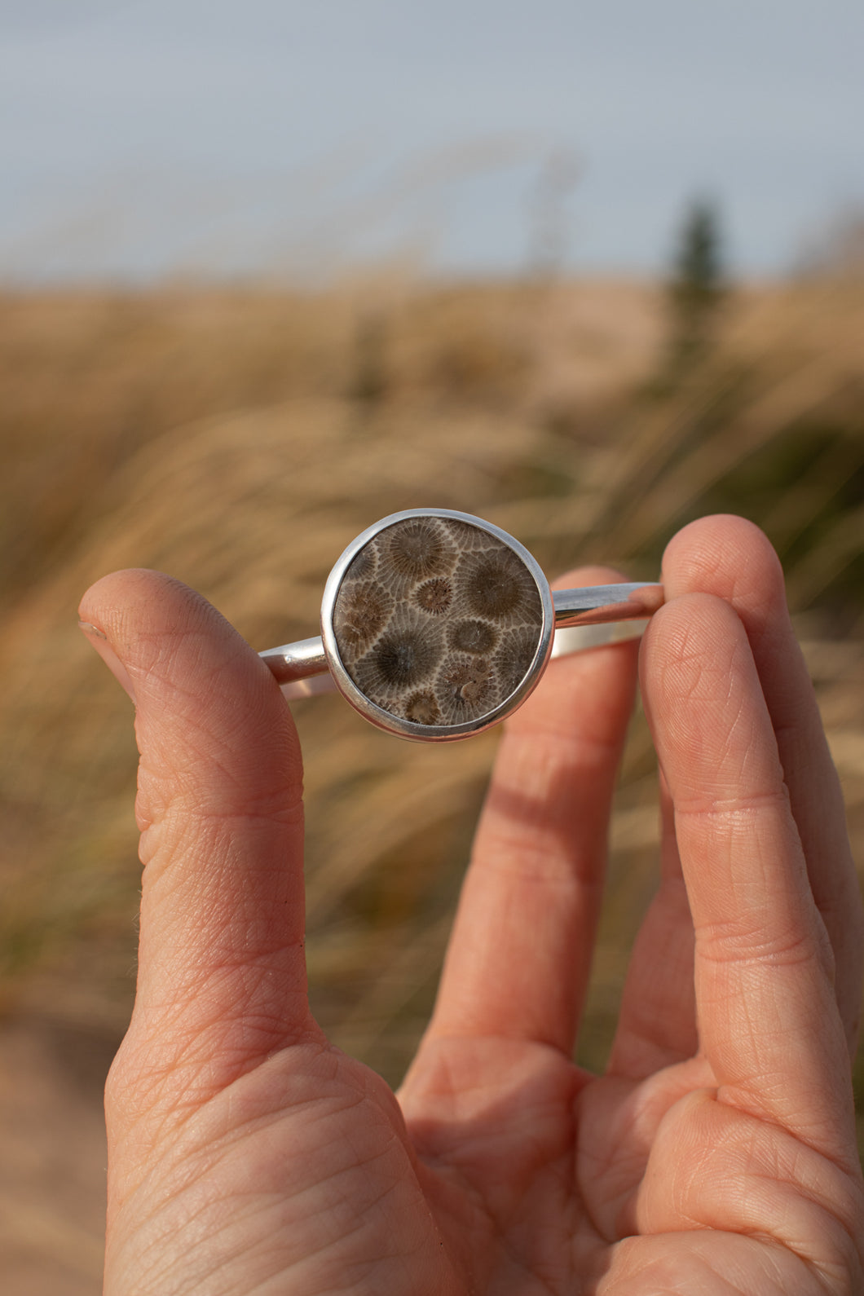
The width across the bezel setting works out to 28 millimetres.
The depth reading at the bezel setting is 155 millimetres.
